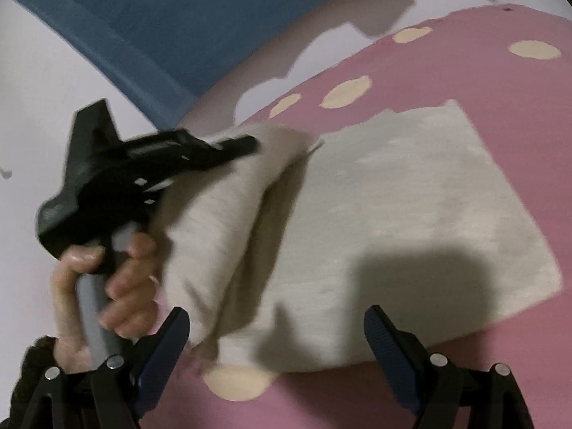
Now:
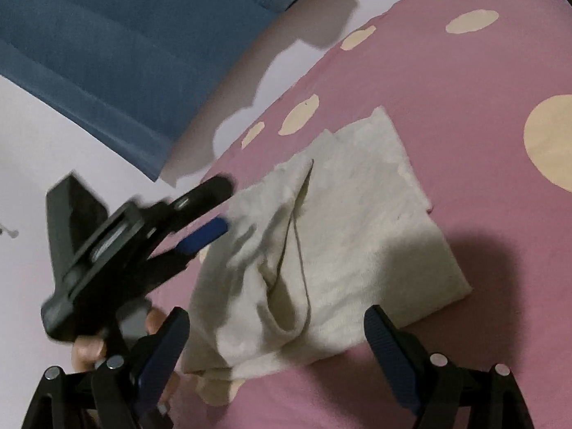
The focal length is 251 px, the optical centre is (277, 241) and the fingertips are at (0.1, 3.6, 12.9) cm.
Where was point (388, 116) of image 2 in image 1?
[463, 111]
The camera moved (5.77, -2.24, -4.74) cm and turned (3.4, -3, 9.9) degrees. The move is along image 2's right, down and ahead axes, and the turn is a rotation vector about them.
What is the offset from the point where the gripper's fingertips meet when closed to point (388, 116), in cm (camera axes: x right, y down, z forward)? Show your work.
In image 1: (463, 111)
Lens distortion: too large to triangulate
Depth ≈ 22.8 cm
Right of the camera ≈ 12.0 cm
Down from the camera ≈ -13.5 cm
From the fingertips = (right, down, depth) − fingertips = (12.0, -13.5, 22.8) − (0.1, 3.6, 12.9) = (11.9, -17.1, 9.9) cm
Between the fingers? no
